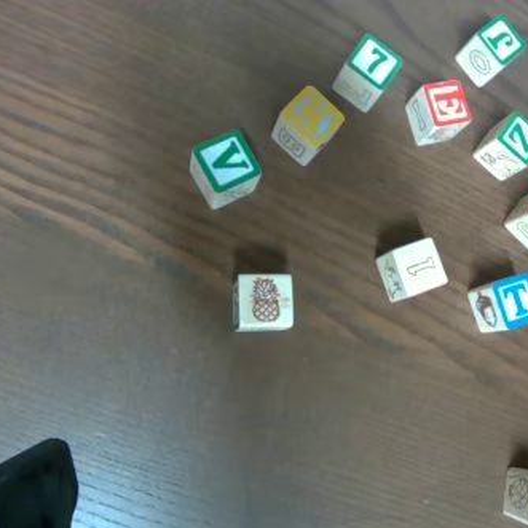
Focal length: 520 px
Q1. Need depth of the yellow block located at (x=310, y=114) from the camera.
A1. 31.1 cm

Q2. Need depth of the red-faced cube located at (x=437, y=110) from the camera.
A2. 33.7 cm

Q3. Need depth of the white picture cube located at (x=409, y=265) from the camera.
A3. 31.4 cm

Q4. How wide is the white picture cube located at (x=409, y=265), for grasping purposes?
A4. 3.6 cm

